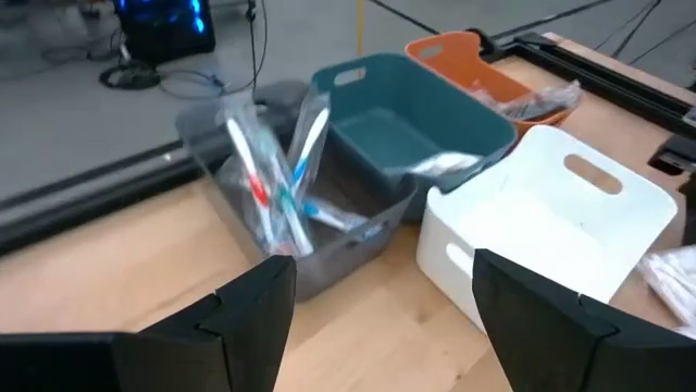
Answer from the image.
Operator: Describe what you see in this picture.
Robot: Several plastic bins sit on a wooden table, some holding items in clear wrapping, with black gripper fingers in the foreground and cables on the floor behind.
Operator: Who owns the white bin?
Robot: The photo doesn't show who owns it, so I can't tell.
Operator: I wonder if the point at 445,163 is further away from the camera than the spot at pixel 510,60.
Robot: no
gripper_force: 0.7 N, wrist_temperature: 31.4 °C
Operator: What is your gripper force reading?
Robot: My gripper force reading is 0.7 N.
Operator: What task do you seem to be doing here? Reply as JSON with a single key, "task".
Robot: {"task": "sorting wrapped items into bins"}
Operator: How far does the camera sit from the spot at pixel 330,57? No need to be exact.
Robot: 2.33 meters
